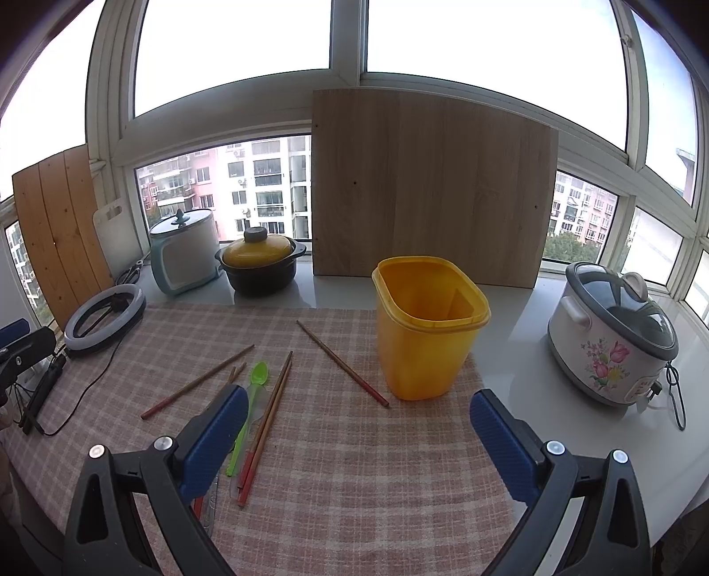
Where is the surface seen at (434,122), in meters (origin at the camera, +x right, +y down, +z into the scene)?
(0.154, -0.371, 0.434)

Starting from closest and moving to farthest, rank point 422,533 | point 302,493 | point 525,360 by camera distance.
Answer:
point 422,533 → point 302,493 → point 525,360

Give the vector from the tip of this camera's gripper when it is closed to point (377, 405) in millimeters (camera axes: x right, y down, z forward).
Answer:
(25, 89, 208)

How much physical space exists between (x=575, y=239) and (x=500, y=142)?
47.5 cm

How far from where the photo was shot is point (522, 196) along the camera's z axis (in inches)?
19.34

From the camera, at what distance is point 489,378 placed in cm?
37.1

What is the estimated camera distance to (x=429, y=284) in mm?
381

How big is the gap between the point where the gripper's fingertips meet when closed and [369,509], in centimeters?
19.6

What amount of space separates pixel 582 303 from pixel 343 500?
41.0cm

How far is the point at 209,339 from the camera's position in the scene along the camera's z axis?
424 mm

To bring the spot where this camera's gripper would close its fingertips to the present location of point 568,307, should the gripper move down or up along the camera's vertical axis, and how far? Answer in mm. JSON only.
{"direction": "up", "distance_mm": 38}

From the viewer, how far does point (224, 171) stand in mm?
598

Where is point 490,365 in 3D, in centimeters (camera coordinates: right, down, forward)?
(21.3, 9.1, 39.3)

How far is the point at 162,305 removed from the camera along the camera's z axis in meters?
0.497

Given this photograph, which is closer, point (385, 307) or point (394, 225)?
point (385, 307)

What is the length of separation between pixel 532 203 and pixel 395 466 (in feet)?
1.956

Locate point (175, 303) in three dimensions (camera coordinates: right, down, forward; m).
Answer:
(-0.401, -0.010, 0.505)

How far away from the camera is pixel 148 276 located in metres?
0.612

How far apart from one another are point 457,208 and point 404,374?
15.42 inches

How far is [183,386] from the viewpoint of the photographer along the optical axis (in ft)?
1.113

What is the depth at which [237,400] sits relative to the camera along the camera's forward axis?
9.9 cm

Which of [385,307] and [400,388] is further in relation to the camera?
[400,388]

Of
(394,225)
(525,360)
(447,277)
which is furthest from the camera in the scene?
(394,225)

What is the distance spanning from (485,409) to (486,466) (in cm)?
23.9

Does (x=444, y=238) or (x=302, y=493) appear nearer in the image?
(x=302, y=493)

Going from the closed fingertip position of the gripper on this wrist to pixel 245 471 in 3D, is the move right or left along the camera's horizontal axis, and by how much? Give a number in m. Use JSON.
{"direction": "left", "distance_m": 0.127}

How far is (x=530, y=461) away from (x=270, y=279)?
511mm
